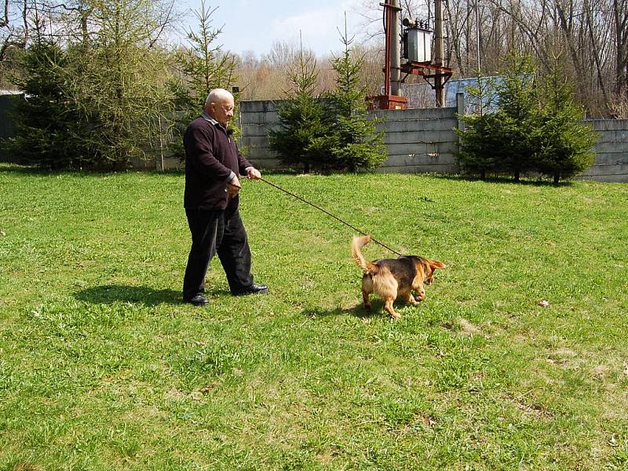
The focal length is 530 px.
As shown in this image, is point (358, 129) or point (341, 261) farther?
point (358, 129)

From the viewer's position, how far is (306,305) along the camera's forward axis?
5109mm

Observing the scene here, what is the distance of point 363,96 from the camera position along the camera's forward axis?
13.4 meters

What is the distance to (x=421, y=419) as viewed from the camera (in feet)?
10.6

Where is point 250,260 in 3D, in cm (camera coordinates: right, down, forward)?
(-65, 25, 543)

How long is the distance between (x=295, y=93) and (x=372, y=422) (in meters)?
11.7

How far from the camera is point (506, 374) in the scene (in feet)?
12.3

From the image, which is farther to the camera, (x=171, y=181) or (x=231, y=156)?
(x=171, y=181)

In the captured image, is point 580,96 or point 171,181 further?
point 580,96

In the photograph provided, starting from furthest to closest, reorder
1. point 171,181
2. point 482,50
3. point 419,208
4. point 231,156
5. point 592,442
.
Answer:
point 482,50 > point 171,181 > point 419,208 > point 231,156 > point 592,442

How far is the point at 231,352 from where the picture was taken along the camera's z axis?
401 centimetres

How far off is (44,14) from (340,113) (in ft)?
31.2

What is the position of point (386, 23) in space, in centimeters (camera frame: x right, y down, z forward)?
(232, -676, 1697)

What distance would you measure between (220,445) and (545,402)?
2.06 metres

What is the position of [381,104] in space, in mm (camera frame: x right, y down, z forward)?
(2103, -4071, 16438)

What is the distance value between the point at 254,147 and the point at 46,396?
37.6ft

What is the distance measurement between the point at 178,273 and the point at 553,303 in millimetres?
4011

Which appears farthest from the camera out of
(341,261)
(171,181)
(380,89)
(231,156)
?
(380,89)

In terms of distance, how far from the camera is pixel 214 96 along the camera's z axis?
191 inches

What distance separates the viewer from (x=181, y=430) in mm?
3074

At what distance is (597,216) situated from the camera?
31.0 feet

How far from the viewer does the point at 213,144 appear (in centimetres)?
492

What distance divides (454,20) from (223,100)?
31758 mm
